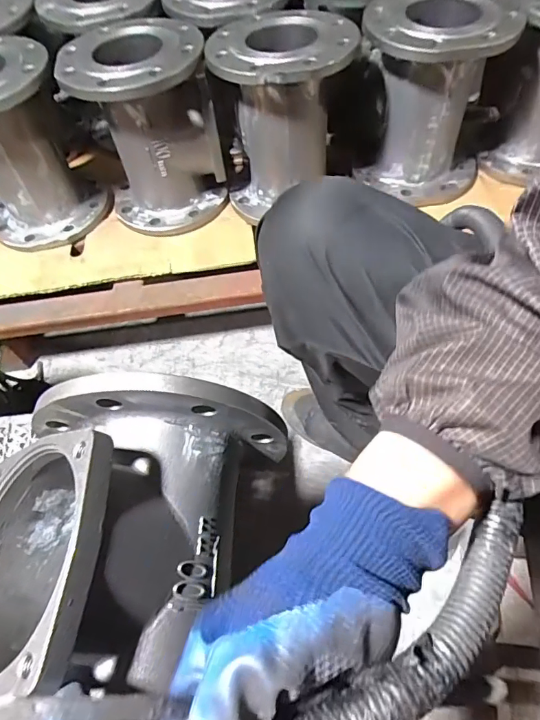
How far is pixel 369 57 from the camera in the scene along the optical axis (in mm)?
743

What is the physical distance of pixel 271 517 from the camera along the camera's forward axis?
662mm

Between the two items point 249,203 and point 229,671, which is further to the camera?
point 249,203

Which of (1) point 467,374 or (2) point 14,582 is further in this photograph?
(2) point 14,582

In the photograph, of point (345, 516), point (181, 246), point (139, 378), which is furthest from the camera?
point (181, 246)

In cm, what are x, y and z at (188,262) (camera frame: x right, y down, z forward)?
(-13.6, -16.4, 76.3)

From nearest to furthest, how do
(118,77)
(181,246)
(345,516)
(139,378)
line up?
(345,516) < (139,378) < (118,77) < (181,246)

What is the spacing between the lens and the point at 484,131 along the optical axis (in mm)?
889

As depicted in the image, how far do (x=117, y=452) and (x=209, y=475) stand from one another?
70 millimetres

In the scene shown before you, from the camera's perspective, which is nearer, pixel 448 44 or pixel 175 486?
pixel 175 486

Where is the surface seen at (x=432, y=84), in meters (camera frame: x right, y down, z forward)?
(0.235, -0.397, 0.657)

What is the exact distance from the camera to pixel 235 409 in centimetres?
33.4

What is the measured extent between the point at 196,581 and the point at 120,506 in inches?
2.92

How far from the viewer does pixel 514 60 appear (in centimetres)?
69.9

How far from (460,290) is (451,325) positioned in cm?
2.6

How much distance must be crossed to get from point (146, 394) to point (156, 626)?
14.6cm

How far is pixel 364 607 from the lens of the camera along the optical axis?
19.0 cm

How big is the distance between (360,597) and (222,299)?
22.88 inches

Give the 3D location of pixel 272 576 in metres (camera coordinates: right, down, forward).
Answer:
(0.001, 0.095, 0.200)

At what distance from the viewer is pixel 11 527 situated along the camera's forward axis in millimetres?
353

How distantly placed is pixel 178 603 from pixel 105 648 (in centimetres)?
4.8

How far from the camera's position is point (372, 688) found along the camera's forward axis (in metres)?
0.190

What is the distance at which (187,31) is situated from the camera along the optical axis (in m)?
0.654
